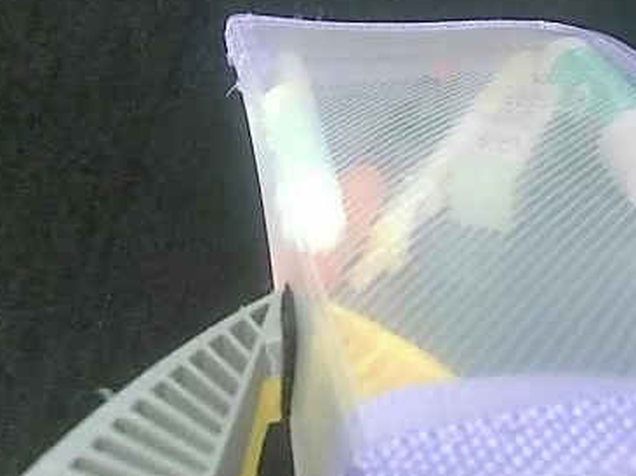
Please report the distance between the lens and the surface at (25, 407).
26.6 cm

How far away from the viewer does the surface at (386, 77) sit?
23.3 cm

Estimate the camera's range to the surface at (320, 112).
21.5 cm

